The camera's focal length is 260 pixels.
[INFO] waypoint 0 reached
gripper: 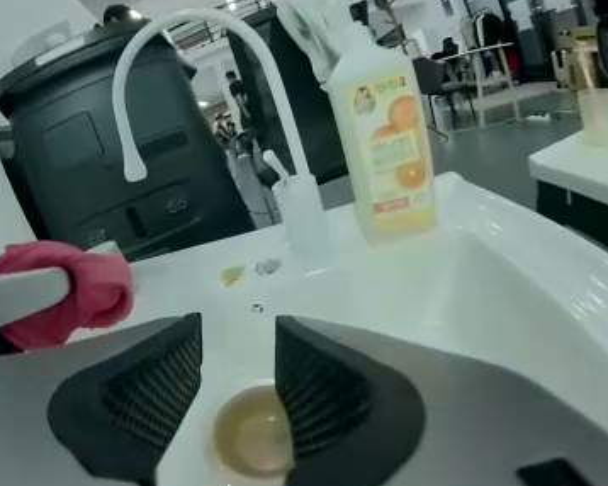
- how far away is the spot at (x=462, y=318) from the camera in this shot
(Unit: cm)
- 33.3cm
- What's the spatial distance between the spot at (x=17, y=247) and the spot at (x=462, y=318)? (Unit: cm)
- 47.6cm
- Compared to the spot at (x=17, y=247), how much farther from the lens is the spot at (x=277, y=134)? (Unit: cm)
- 71.0cm
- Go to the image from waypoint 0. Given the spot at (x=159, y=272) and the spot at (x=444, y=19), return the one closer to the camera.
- The spot at (x=159, y=272)
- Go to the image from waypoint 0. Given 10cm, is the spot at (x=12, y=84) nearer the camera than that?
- No
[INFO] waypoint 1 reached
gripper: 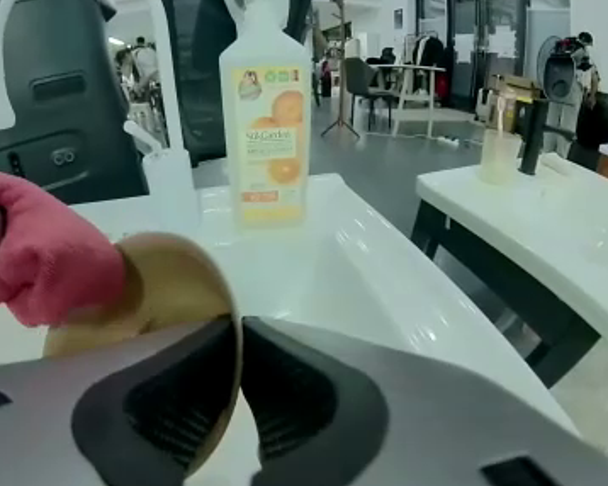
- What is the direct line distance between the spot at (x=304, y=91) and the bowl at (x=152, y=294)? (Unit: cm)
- 23.4cm
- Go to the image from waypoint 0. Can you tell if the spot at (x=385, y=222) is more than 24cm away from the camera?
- Yes
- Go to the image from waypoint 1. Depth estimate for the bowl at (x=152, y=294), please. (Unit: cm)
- 13.0cm
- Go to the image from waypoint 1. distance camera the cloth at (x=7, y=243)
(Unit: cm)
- 6.9cm
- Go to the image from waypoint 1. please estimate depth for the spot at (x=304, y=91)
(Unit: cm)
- 23.7cm
